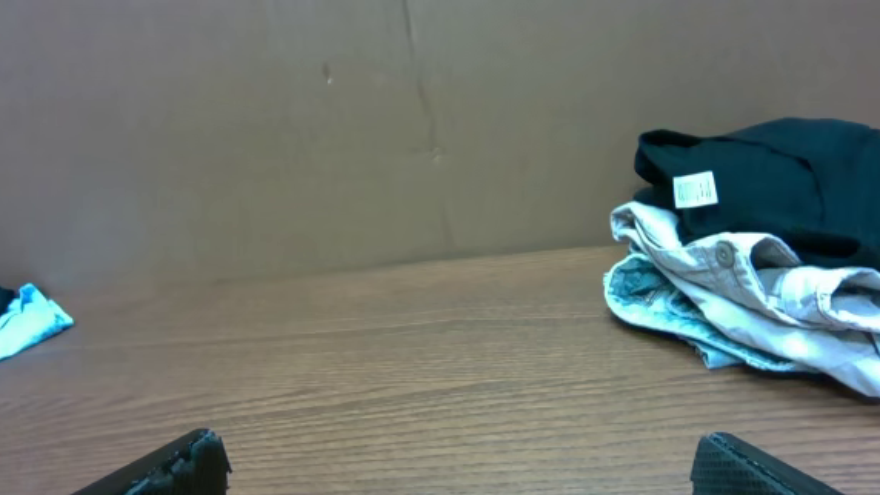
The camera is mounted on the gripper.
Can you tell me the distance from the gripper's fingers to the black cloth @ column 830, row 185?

Approx. 17.0 inches.

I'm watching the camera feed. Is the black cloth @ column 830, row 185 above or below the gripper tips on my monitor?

Above.

